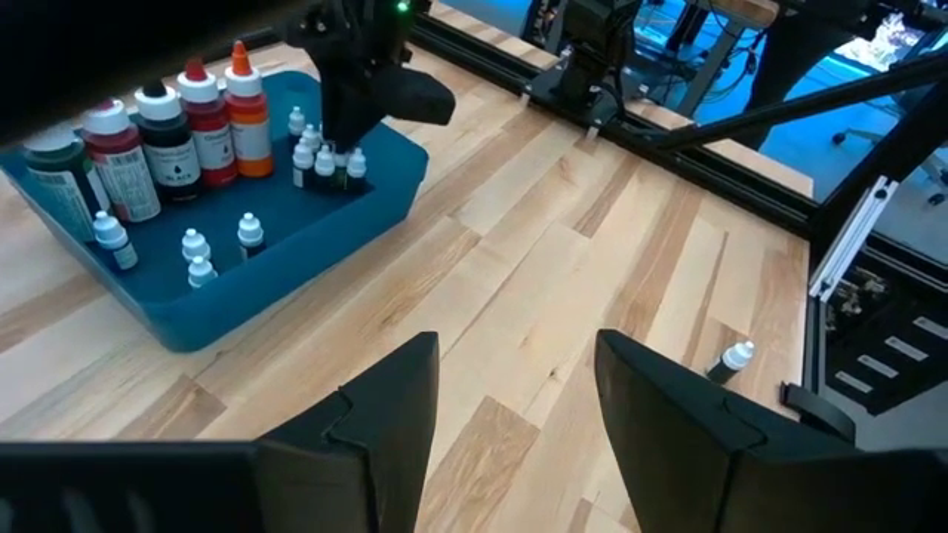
pointing at the orange bottle located at (245, 98): required horizontal and vertical move
=> 206 millimeters to the left and 55 millimeters up.
Align with the tray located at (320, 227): left or right?
=> Left.
the move, not forward, that aims the claw at the white cap located at (107, 120)?
=> 264 millimeters to the left and 41 millimeters up.
For the small bottle located at (113, 242), what's the left/right correction for the gripper?
=> 268 millimeters to the left.
